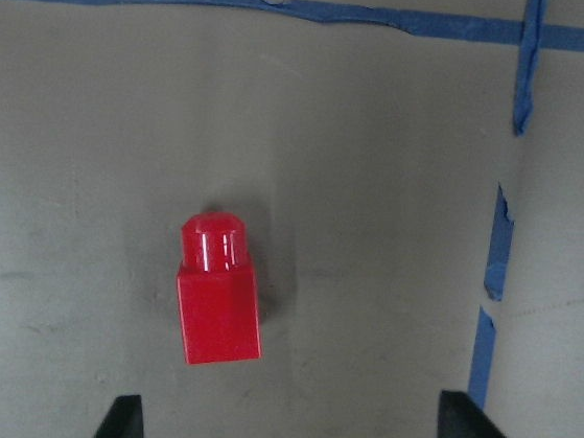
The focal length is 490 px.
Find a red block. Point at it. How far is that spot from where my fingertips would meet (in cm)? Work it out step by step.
Where the fingertips would meet: pixel (287, 404), depth ≈ 16.0 cm
Red block: pixel (215, 276), depth ≈ 18.9 cm
Forward = object depth − fingertip depth = 18.9 − 16.0 = 2.9 cm
Right of the fingertips ≈ -2.6 cm
Down from the fingertips ≈ -3.9 cm
Distance = √(forward² + right² + down²) = √(2.9² + (-2.6)² + (-3.9)²) = 5.5 cm
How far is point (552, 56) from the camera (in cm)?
21.0
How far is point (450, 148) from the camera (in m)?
0.21
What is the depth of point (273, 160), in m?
0.21
